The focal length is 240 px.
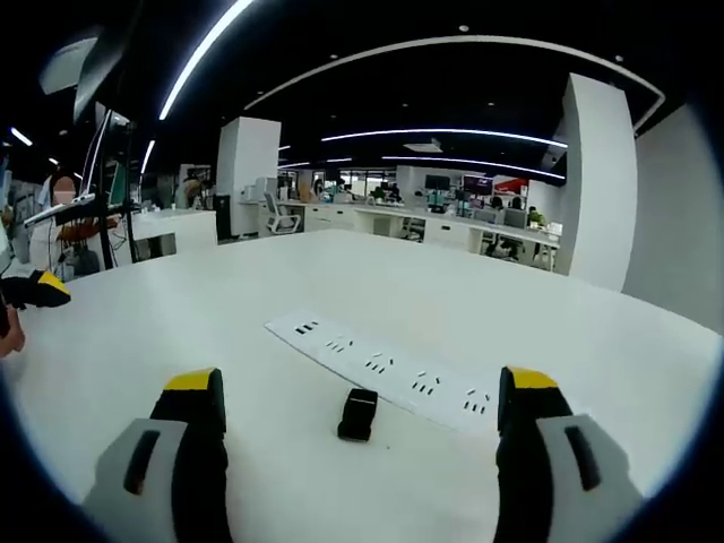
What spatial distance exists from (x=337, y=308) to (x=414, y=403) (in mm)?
171

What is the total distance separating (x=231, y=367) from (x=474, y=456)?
0.638 ft

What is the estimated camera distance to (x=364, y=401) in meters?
0.146

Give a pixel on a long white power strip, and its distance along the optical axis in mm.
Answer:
[379, 369], 190 mm

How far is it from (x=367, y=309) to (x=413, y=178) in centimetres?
485.3

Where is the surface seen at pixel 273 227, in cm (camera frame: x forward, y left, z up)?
(315.8, 121.6, 61.1)

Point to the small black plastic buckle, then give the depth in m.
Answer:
(359, 414), 0.134 m

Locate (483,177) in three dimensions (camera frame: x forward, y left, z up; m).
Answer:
(4.363, -2.647, 2.031)

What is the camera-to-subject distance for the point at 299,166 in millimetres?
5128

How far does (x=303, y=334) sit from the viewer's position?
0.234 meters

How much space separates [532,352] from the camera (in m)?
0.204

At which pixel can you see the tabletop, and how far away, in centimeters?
(543, 328), 25.4 centimeters

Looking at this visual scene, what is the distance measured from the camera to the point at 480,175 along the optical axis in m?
4.400

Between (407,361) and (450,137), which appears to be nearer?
(407,361)

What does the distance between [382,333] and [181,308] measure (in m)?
0.260

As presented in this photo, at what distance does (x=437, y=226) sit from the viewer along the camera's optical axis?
2.107 metres

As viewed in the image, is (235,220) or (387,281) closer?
(387,281)

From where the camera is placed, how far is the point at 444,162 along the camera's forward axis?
4635 millimetres

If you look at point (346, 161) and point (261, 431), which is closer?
point (261, 431)

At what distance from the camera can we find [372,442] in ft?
0.388
